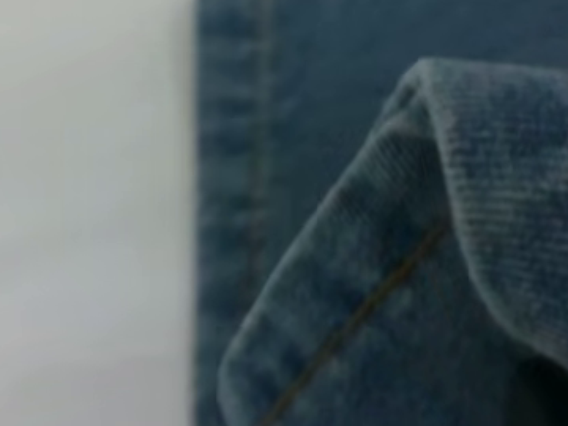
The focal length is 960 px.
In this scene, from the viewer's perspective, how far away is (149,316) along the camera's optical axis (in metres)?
0.184

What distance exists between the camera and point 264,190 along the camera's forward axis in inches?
7.66

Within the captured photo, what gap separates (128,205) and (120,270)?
0.60 inches

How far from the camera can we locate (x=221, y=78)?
210 mm

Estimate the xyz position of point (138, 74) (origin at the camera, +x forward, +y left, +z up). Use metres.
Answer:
(0.216, 0.033, 0.031)

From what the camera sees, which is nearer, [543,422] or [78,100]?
[543,422]

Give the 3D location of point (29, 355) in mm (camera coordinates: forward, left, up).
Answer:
(180, 48, -27)

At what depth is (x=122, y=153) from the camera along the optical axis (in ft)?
0.671

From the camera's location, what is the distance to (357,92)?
20.3 cm

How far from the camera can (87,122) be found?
0.209 m

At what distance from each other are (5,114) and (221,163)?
5.1cm

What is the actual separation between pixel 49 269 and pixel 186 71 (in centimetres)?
5.6

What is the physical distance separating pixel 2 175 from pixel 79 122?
2.1 cm

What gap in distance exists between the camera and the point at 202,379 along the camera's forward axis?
0.176 metres

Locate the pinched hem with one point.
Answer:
[453, 297]

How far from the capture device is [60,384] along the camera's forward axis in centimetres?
17.6

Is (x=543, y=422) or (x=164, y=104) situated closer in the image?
(x=543, y=422)
